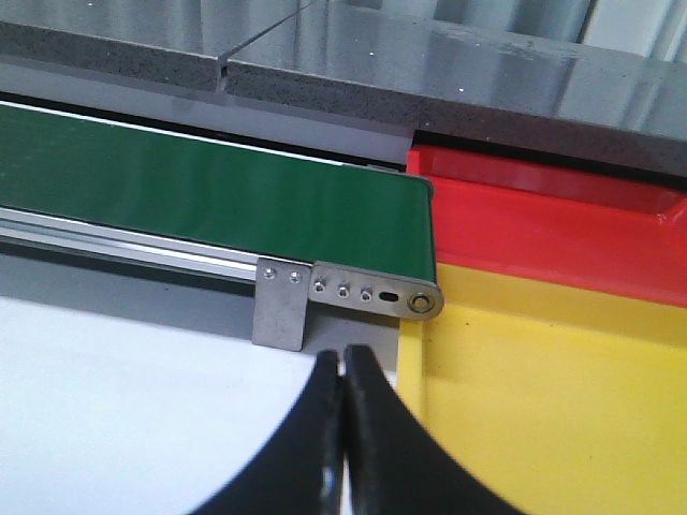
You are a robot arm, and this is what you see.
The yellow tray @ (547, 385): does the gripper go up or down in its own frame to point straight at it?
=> down
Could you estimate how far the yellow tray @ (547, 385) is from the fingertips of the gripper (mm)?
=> 279
